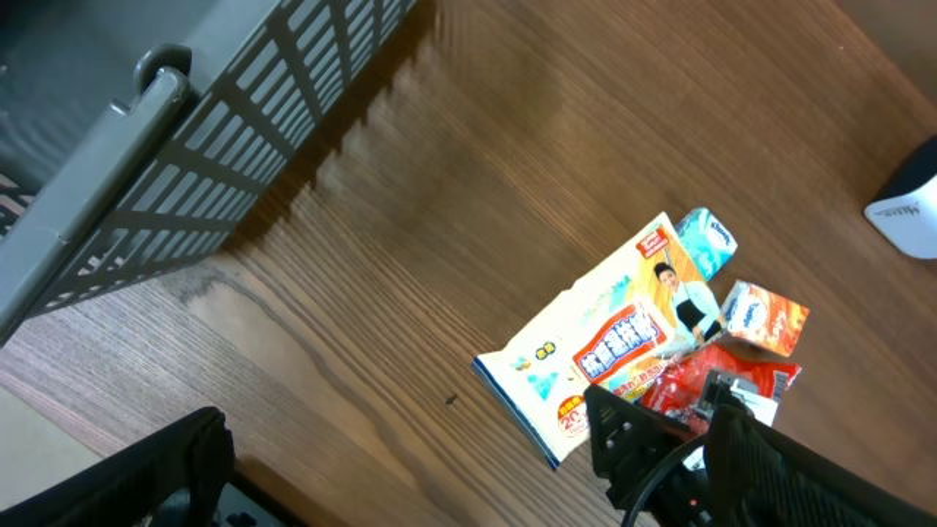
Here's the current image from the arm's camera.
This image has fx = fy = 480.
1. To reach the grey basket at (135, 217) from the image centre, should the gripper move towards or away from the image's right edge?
away from
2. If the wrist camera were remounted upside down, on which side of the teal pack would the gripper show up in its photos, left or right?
right
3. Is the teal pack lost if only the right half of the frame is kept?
no
